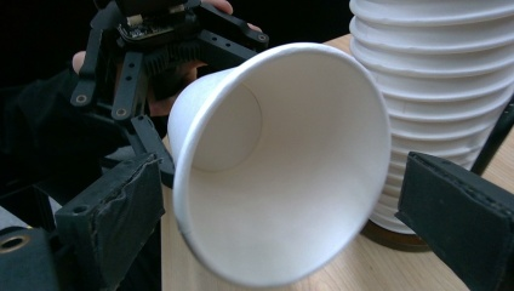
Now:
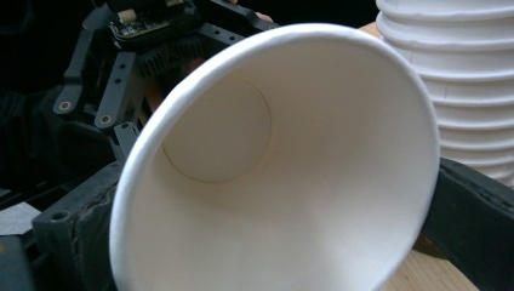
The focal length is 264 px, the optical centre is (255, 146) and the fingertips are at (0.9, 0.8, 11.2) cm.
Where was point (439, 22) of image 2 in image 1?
[398, 52]
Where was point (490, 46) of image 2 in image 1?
[436, 75]
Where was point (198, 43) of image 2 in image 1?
[197, 47]
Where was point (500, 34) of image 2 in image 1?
[443, 66]
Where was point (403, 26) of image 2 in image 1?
[371, 51]
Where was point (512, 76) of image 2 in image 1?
[454, 99]
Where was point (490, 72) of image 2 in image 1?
[437, 94]
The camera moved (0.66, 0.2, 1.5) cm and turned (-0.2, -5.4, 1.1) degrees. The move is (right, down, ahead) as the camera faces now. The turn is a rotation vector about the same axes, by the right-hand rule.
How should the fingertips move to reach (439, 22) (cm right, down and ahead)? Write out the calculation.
Same point in image 1: (398, 52)
Lens distortion: small
Corrected for the turn = (398, 52) rotated by (0.2, 5.4, -1.1) degrees = (430, 42)
Parallax in y = 42 - 22 = 20 px
Pixels from centre = 42 - 146 = -104 px
Depth = (focal length * move down - pixels from centre * move ahead) / parallax = (264 * 0.2 - (-104) * 1.5) / 20 = (52.8 - (-156)) / 20 = 208.8 / 20 = 10.4 cm
Right of the camera = (x - centre x) * depth / focal length = (439 - 255) * 10.4 / 264 = 7.2 cm
Down from the camera = (y - centre y) * depth / focal length = (22 - 146) * 10.4 / 264 = -4.9 cm
Offset = (right, down, depth) - fingertips = (7.2, -4.9, 10.4) - (0.9, 0.8, 11.2) = (6.3, -5.7, -0.8) cm
Is that point where the fingertips would close? no
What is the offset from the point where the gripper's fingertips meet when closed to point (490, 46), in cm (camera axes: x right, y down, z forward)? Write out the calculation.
Same point in image 1: (436, 75)
Lens distortion: small
Corrected for the turn = (436, 75) rotated by (0.2, 5.4, -1.1) degrees = (474, 65)
Parallax in y = 65 - 46 = 19 px
Pixels from centre = 65 - 146 = -81 px
Depth = (focal length * move down - pixels from centre * move ahead) / parallax = (264 * 0.2 - (-81) * 1.5) / 19 = (52.8 - (-121.5)) / 19 = 174.3 / 19 = 9.2 cm
Right of the camera = (x - centre x) * depth / focal length = (490 - 255) * 9.2 / 264 = 8.2 cm
Down from the camera = (y - centre y) * depth / focal length = (46 - 146) * 9.2 / 264 = -3.5 cm
Offset = (right, down, depth) - fingertips = (8.2, -3.5, 9.2) - (0.9, 0.8, 11.2) = (7.3, -4.3, -2.0) cm
Is that point where the fingertips would close? no
